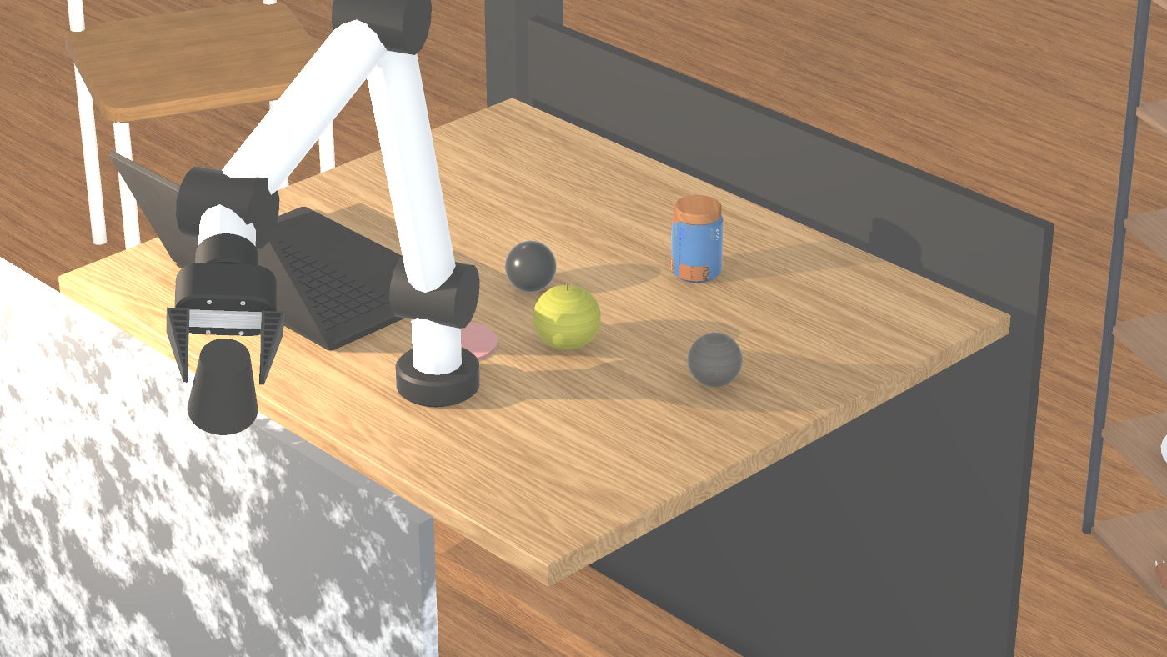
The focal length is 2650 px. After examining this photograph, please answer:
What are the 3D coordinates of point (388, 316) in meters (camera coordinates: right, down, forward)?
(-0.247, -0.015, 3.352)

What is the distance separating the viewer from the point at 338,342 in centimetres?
330.1

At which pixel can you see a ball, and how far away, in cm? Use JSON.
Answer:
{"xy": [530, 266], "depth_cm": 338.9}

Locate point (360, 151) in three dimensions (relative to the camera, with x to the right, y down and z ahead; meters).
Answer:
(-0.478, -0.380, 5.684)

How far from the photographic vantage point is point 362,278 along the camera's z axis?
11.287 feet

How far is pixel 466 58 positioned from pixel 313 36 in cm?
38.8

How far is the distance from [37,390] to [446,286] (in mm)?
526

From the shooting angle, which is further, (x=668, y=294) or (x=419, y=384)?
(x=668, y=294)

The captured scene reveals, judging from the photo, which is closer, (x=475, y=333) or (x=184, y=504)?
(x=184, y=504)

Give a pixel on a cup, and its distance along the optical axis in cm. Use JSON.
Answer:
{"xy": [223, 388], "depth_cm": 262.6}

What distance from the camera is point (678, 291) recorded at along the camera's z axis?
11.261 feet

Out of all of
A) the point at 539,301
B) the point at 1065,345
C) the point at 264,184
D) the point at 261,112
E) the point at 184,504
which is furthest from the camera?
the point at 261,112

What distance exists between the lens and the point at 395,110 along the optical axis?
2928mm

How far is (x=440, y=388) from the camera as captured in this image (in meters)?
3.164

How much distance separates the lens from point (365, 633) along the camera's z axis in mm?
2848

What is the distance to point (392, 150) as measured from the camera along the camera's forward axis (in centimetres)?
297.2

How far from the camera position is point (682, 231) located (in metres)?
3.416

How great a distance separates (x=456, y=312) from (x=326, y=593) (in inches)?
16.16

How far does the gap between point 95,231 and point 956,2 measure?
2257mm
